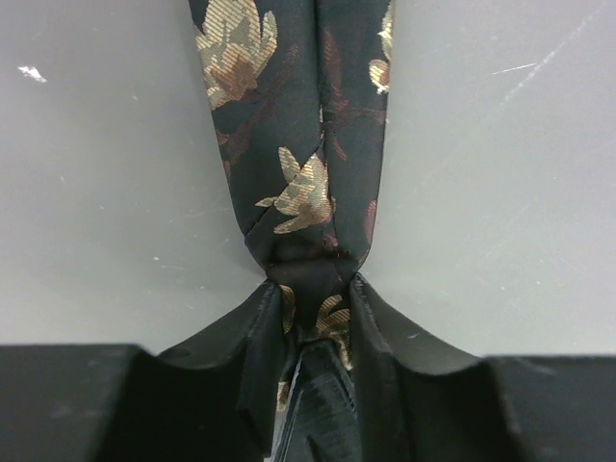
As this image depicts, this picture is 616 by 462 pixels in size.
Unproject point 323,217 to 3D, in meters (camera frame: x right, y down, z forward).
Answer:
(0.004, -0.005, 0.125)

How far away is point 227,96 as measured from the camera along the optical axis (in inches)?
4.01

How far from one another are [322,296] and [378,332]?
0.050 m

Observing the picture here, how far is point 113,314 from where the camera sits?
6.12 inches

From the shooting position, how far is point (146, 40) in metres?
0.104

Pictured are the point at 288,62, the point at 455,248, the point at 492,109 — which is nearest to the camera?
the point at 288,62

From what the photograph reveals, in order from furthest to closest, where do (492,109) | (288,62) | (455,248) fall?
(455,248)
(492,109)
(288,62)

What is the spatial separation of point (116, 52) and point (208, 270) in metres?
0.079

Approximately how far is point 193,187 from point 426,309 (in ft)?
0.354

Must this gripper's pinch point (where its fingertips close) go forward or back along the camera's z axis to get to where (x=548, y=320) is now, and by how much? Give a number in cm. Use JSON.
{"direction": "forward", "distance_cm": 2.0}

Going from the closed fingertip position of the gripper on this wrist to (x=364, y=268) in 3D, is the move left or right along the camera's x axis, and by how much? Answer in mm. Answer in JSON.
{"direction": "right", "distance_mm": 19}

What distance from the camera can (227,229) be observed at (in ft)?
0.450

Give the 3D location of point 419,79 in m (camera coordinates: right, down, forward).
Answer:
(0.032, -0.046, 0.113)

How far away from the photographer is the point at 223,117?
0.105m

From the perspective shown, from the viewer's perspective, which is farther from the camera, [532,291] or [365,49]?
[532,291]

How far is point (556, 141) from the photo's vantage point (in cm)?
12.5

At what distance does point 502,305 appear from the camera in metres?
0.163

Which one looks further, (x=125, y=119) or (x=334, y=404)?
(x=334, y=404)

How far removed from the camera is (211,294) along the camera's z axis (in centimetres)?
15.2

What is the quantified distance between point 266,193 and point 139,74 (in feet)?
0.166

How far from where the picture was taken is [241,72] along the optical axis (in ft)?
0.323

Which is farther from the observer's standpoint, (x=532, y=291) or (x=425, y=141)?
(x=532, y=291)

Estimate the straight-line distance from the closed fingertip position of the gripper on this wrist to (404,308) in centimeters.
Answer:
4.3

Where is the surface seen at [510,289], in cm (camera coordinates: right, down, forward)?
(8.4, 2.4, 15.8)

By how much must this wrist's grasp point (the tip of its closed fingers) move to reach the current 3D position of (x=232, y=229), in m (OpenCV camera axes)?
(-0.030, -0.020, -0.012)

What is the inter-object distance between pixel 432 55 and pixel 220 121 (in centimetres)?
6.5

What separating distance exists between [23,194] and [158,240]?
46 mm
